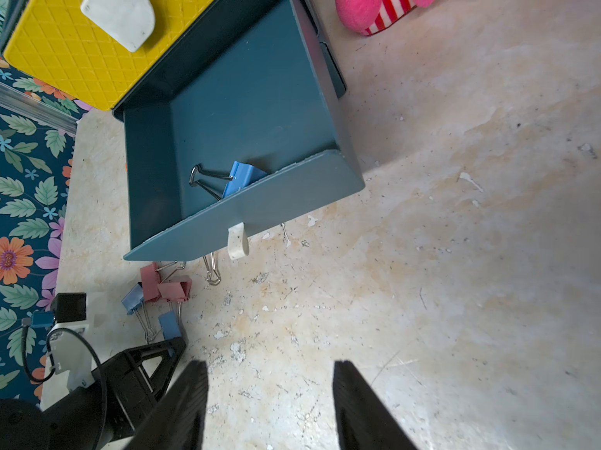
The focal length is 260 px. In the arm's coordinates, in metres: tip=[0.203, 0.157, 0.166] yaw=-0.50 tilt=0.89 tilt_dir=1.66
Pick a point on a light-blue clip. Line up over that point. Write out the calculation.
Light-blue clip: pixel (244, 177)
Spot straight below the gripper: (373, 330)
Gap right in the picture ≈ -0.060 m
Gap up in the picture ≈ 0.107 m
Picture right, in the arm's axes = (cos(yaw), sin(yaw)) = (cos(-0.50), sin(-0.50)) = (0.878, -0.479)
Picture up, in the arm's axes = (-sin(yaw), cos(yaw)) = (0.479, 0.878)
Move = gap right · picture right + gap up · picture up = -0.060 · (0.878, -0.479) + 0.107 · (0.479, 0.878) = (-0.001, 0.123) m
New position = tip + move = (0.203, 0.157) + (-0.001, 0.123) = (0.202, 0.280) m
Length of the move = √((-0.001)² + 0.123²) = 0.123 m
Already lined up (within 0.02 m)? 0.123 ≥ 0.02, so no
